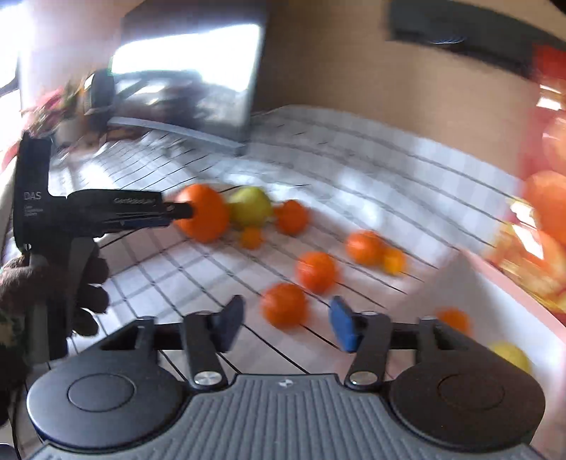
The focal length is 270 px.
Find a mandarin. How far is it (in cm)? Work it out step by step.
Location: (284, 305)
Endpoints: (261, 313), (308, 299)
Apparent size = sqrt((308 - 261)**2 + (313 - 299)**2) = 49 px
True size ~ 4.3 cm
Distance from the camera = focal length * true size / apparent size = 270 * 4.3 / 49 = 23.7 cm
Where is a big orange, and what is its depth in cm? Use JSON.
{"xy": [207, 212], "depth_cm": 31.5}
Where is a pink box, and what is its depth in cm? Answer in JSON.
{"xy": [495, 283], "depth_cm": 22.9}
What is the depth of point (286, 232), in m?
0.367
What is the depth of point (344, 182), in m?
0.374
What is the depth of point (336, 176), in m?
0.384
